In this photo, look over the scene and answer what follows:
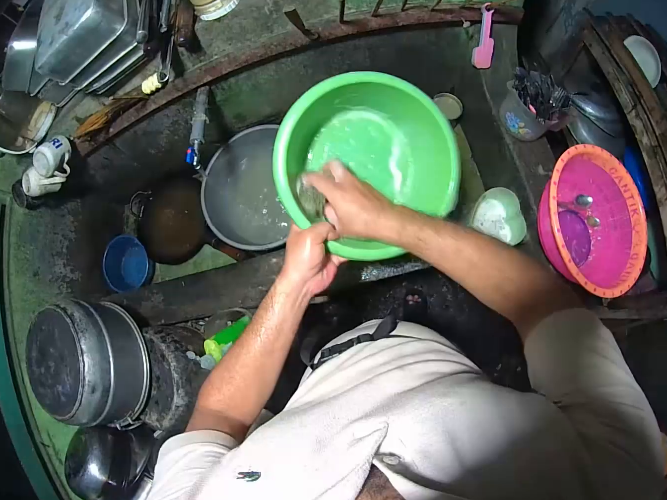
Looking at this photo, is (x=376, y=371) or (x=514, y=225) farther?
(x=514, y=225)

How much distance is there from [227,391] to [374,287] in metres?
1.201

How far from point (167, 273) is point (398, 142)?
97.1 centimetres

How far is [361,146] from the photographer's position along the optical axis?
0.500 meters

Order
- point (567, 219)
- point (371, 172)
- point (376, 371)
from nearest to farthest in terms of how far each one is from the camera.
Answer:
1. point (376, 371)
2. point (371, 172)
3. point (567, 219)

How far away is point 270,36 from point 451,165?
468mm

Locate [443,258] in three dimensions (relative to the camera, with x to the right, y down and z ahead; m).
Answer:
(0.136, 0.011, 0.361)

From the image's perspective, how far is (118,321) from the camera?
2.119 ft

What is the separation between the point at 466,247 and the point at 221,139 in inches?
31.99

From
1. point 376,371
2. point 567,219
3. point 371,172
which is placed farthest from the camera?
point 567,219

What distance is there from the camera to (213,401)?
336 millimetres

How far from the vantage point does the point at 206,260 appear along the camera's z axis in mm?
1056

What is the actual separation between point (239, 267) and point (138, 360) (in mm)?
378

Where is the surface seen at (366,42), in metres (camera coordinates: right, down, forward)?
(0.082, -0.511, 0.621)

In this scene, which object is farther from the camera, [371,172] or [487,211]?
[487,211]

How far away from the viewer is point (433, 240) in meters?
0.365

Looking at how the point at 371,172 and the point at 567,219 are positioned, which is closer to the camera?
the point at 371,172

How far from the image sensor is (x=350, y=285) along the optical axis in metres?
1.480

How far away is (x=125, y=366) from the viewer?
1.925 ft

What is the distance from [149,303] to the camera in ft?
2.684

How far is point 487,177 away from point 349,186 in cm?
67.5

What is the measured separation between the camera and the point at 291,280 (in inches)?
15.77

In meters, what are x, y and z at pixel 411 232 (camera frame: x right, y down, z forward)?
(0.099, -0.022, 0.381)
